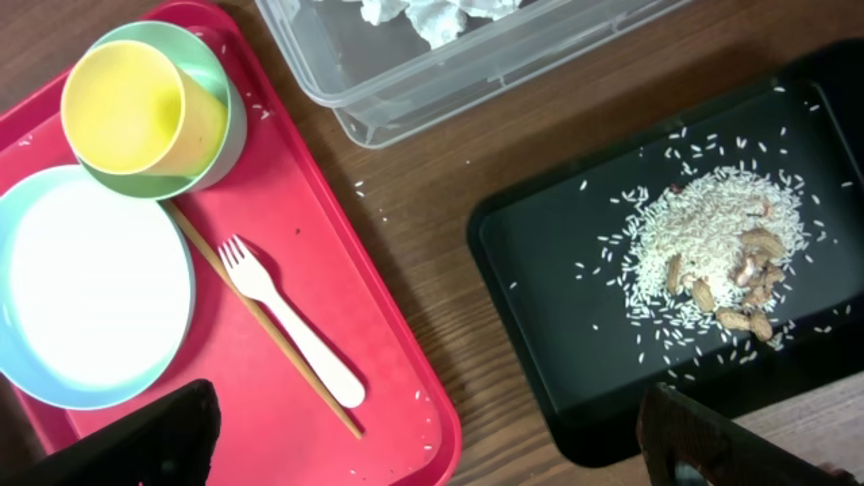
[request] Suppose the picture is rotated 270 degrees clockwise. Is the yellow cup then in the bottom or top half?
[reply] bottom
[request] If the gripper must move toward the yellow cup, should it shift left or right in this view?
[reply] left
